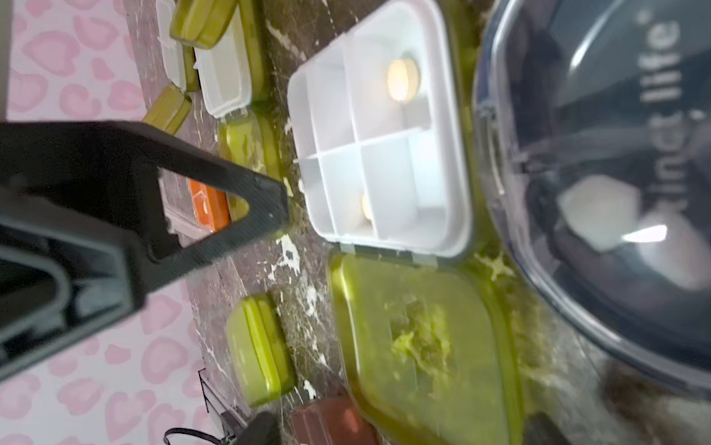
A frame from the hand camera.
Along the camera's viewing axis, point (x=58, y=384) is 71.9 cm out.
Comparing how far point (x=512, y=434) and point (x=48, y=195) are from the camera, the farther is point (x=48, y=195).
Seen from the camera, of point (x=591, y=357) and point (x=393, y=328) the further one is point (x=393, y=328).
